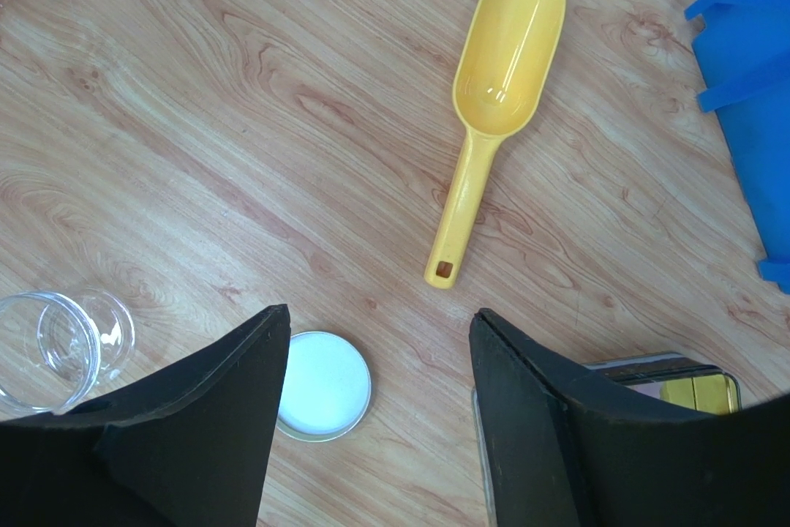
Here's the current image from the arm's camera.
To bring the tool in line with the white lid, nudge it left.
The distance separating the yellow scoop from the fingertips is 27.2 centimetres.
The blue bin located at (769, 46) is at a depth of 28.3 centimetres.
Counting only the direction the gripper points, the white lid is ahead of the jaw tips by 8.1 centimetres.
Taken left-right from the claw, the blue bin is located 23.7 centimetres to the right.
